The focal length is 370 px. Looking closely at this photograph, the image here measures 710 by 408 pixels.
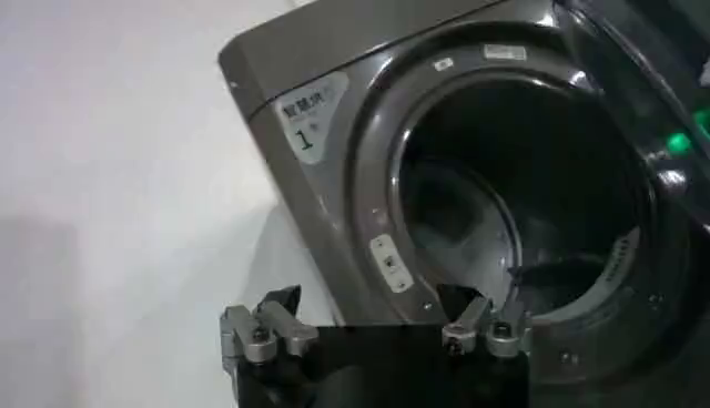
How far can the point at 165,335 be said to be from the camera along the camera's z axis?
3.702 feet

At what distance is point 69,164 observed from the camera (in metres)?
1.25

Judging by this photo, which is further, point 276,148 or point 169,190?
point 169,190

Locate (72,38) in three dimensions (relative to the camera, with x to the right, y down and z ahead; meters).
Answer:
(-1.074, -0.646, 1.378)

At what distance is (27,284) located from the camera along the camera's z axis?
113.1 centimetres

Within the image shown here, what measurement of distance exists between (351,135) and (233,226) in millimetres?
816

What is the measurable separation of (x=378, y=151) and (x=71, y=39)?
1.49 meters

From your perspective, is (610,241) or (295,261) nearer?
(610,241)

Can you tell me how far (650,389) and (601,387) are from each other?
6.2 cm

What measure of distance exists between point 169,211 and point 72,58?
72.0 centimetres

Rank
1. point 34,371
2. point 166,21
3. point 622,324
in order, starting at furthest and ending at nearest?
point 166,21 > point 34,371 > point 622,324

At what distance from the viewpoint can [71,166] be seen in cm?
124.4

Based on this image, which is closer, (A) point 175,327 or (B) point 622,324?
(B) point 622,324

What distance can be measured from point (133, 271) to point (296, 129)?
3.081ft

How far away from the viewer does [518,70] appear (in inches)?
24.07

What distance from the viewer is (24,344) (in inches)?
42.74

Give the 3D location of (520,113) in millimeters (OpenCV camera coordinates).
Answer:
(298, -172, 660)

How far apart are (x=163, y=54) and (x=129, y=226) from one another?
679 mm

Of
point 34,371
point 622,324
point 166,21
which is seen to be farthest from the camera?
point 166,21

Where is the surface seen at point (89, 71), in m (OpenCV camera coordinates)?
(-0.990, -0.510, 1.347)

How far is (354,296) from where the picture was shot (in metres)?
0.51

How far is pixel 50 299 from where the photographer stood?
1124mm

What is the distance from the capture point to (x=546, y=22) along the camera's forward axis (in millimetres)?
641
